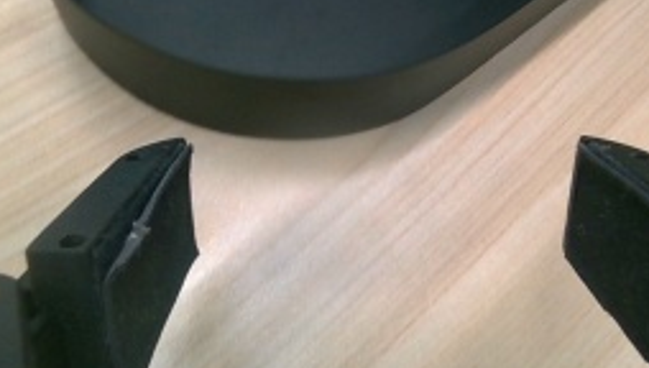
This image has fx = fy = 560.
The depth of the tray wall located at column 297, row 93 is 0.130 metres.
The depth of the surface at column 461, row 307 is 0.141 metres.
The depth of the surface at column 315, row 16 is 0.170 metres.
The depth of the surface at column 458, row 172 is 0.155 metres.
